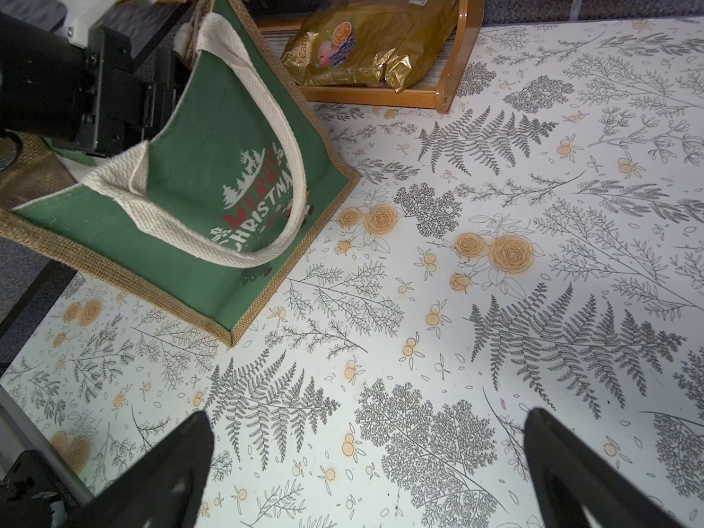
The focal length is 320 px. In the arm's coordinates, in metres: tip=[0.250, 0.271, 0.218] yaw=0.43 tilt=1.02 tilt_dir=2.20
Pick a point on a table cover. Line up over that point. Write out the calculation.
Table cover: at (545, 158)
Spot straight below the gripper: (441, 439)
Offset right in the picture ≈ 0.140 m
Offset up in the picture ≈ 0.250 m
Picture right, in the arm's axes = (cos(yaw), sin(yaw)) = (cos(0.43), sin(0.43)) = (0.909, 0.417)
Picture up, in the arm's axes = (-sin(yaw), cos(yaw)) = (-0.417, 0.909)
Move = offset right × picture right + offset up × picture up = 0.140 × (0.909, 0.417) + 0.250 × (-0.417, 0.909) = (0.023, 0.286) m
Target = tip + move = (0.250, 0.271) + (0.023, 0.286) = (0.273, 0.557) m
Distance to move = √(0.023² + 0.286²) = 0.287 m
Lined up before moving (within 0.02 m)? 0.287 ≥ 0.02, so no
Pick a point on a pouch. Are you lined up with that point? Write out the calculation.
Pouch: at (181, 195)
Spot straight below the gripper: (441, 439)
Offset right in the picture ≈ -0.149 m
Offset up in the picture ≈ 0.139 m
Picture right, in the arm's axes = (cos(yaw), sin(yaw)) = (cos(0.43), sin(0.43)) = (0.909, 0.417)
Picture up, in the arm's axes = (-sin(yaw), cos(yaw)) = (-0.417, 0.909)
Move = offset right × picture right + offset up × picture up = -0.149 × (0.909, 0.417) + 0.139 × (-0.417, 0.909) = (-0.193, 0.064) m
Target = tip + move = (0.250, 0.271) + (-0.193, 0.064) = (0.057, 0.335) m
Distance to move = √((-0.193)² + 0.064²) = 0.203 m
Lined up (within 0.02 m)? 0.203 ≥ 0.02, so no
